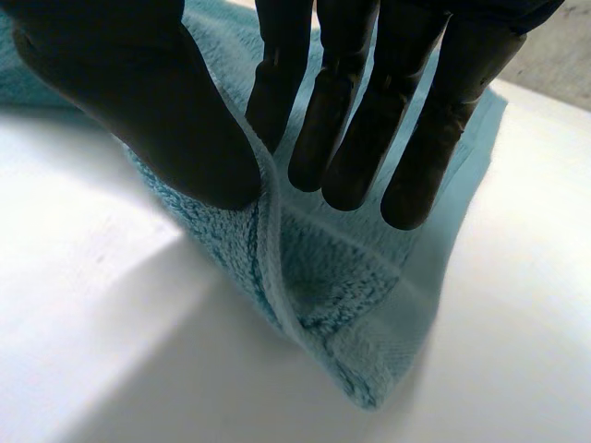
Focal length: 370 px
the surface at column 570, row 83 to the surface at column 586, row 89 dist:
0.02 m.
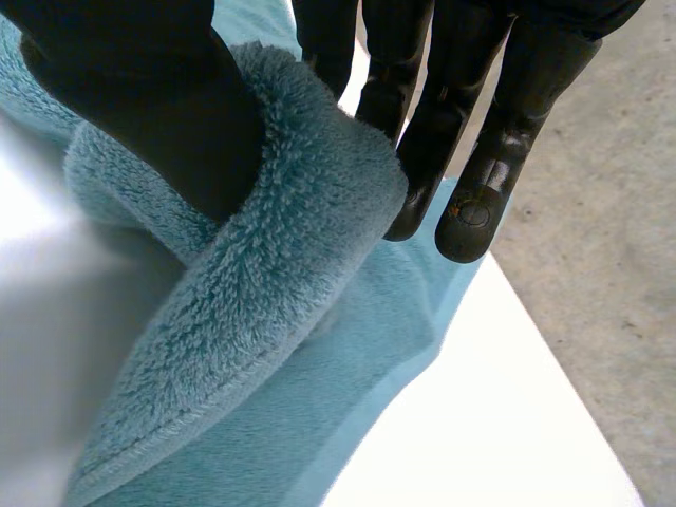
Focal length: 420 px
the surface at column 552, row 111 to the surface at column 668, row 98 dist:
0.13 m.
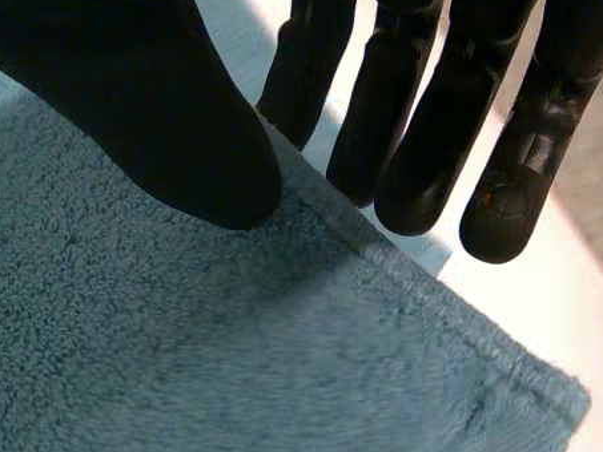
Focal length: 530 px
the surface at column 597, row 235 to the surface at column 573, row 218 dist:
0.03 m.
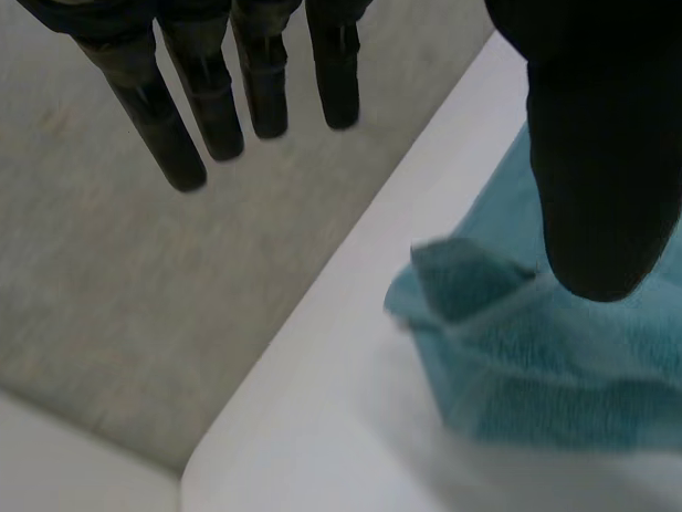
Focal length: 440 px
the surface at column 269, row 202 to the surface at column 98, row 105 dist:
0.26 m.
